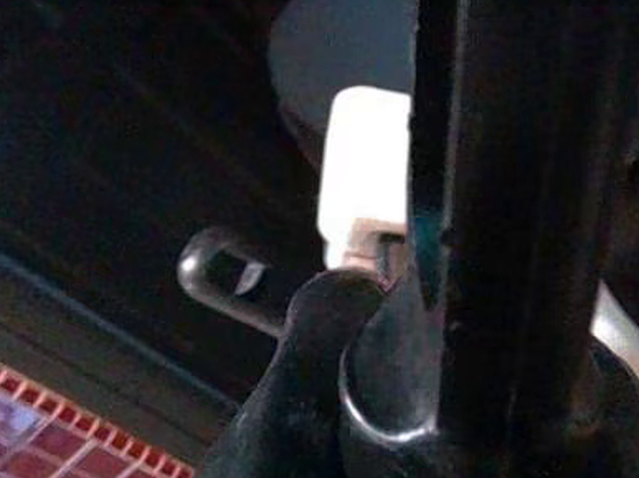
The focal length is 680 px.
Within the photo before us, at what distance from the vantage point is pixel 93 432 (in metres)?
0.621

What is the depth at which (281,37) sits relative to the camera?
0.982 meters

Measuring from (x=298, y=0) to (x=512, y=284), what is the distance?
96.4cm

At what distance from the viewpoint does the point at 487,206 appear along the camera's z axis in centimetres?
6.1

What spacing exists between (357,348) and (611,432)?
0.025m

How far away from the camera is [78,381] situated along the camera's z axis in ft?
2.120

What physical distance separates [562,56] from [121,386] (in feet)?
2.214

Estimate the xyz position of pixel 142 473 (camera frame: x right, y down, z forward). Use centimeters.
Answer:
(-16.8, 22.4, 63.8)

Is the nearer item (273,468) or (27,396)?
(273,468)

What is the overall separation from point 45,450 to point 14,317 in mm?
127

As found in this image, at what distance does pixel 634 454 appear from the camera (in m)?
0.058

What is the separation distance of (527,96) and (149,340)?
72.4cm

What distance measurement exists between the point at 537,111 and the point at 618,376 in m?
0.028

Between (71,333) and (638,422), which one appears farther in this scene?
(71,333)

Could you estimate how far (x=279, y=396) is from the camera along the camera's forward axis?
65mm

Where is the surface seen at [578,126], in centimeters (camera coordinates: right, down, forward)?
(2.3, -1.0, 5.9)

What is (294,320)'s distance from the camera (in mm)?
82

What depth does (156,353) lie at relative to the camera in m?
0.738

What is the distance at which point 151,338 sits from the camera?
2.450 ft

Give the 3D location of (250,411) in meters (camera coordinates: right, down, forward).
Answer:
(-0.007, 0.018, 0.068)
